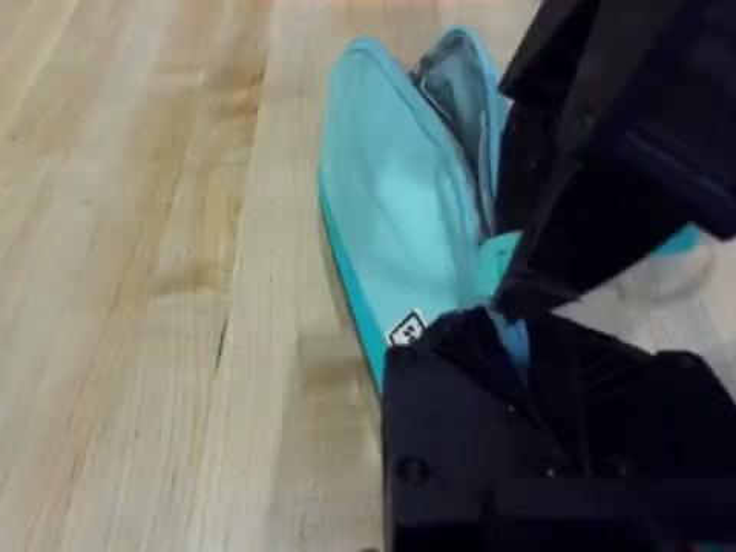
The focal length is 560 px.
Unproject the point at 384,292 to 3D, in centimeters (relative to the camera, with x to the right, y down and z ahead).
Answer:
(0.7, 0.7, 22.5)

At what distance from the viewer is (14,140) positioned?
404mm

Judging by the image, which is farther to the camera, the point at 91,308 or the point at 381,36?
the point at 381,36

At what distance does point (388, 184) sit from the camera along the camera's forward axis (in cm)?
23.0

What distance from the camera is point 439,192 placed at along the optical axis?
220 mm

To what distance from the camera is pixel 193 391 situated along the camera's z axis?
0.279 metres

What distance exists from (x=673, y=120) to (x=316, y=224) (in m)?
0.255

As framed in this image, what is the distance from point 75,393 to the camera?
0.283 meters

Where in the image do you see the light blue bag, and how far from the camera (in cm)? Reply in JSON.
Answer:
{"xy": [404, 215], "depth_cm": 22.5}

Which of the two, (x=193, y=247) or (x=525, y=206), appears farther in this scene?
(x=193, y=247)

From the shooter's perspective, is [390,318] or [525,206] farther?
[390,318]

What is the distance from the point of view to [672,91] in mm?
92

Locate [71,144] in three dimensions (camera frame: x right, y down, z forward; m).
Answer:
(-0.208, -0.092, 0.396)

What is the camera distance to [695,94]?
9.2 centimetres

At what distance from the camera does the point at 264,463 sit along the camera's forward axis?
0.255m

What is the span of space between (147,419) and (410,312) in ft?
0.480

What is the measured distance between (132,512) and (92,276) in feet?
0.465

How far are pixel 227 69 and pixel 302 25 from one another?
7.7 cm
